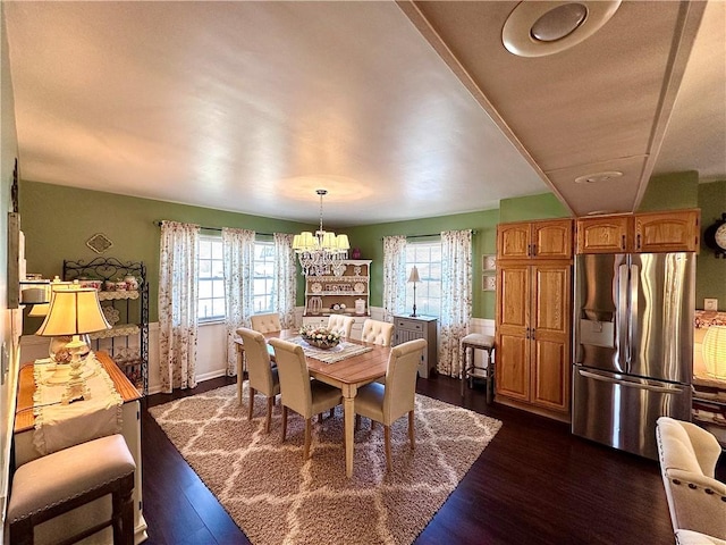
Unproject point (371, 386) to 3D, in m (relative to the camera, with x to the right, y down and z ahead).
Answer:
(0.08, 1.08, 2.92)

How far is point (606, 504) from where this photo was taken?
85.4 inches

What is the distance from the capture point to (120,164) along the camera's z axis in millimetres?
2643

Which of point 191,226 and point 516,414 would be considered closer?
point 516,414

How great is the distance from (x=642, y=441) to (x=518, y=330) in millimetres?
1342

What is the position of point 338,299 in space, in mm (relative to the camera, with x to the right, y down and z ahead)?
(-479, 523, 6055)

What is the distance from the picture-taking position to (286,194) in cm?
366

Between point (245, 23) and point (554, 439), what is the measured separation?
386 centimetres

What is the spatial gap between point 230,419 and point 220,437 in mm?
366

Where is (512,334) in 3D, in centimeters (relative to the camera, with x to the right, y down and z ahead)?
(175, 73, 362)

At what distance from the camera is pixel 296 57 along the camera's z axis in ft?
4.21

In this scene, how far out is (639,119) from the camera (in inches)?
45.3

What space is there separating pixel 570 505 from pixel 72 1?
3.68 m

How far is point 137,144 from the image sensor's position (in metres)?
2.22

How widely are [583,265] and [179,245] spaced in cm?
480

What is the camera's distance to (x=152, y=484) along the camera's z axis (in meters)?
2.36

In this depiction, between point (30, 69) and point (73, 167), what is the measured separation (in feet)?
5.70

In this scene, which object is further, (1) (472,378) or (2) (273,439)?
(1) (472,378)

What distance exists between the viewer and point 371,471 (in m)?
2.50

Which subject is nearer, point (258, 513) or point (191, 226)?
point (258, 513)

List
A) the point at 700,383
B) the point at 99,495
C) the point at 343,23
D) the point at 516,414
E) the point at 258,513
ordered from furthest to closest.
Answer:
the point at 516,414 → the point at 700,383 → the point at 258,513 → the point at 99,495 → the point at 343,23

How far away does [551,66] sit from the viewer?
85 centimetres

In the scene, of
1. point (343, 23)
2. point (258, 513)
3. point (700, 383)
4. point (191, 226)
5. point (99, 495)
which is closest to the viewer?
point (343, 23)
